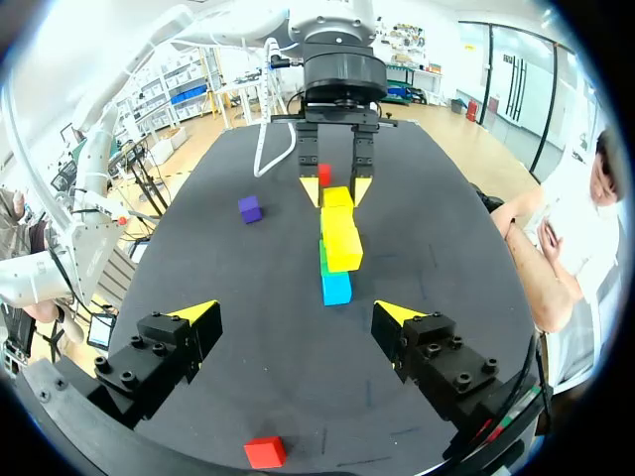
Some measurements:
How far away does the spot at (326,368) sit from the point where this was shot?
18.7 cm
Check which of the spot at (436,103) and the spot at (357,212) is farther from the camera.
the spot at (436,103)
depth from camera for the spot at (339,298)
22.9 cm
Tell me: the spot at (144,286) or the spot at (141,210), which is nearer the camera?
the spot at (144,286)
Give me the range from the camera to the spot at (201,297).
25.3 cm
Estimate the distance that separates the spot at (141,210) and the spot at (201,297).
218.3 cm
